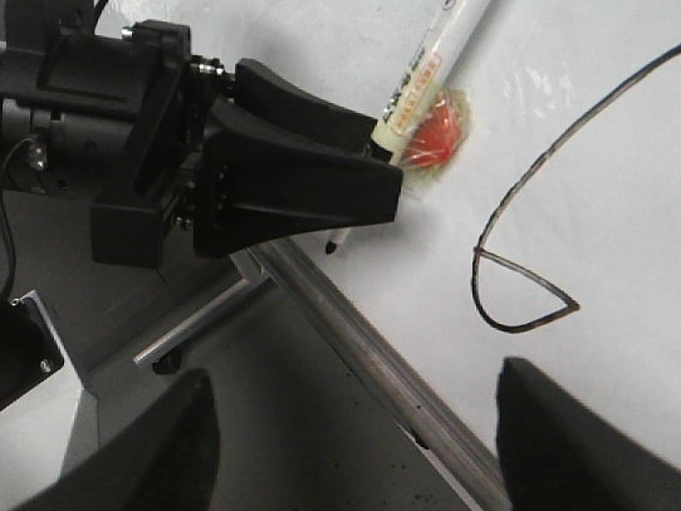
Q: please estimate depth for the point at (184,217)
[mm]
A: ~203 mm
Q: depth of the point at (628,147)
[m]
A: ~0.206 m
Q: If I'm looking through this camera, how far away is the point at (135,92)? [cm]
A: ~19.8 cm
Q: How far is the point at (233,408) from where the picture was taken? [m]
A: ~1.337 m
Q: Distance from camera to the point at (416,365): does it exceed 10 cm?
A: yes
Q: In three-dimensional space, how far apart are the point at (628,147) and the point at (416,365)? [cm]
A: ~12.7 cm
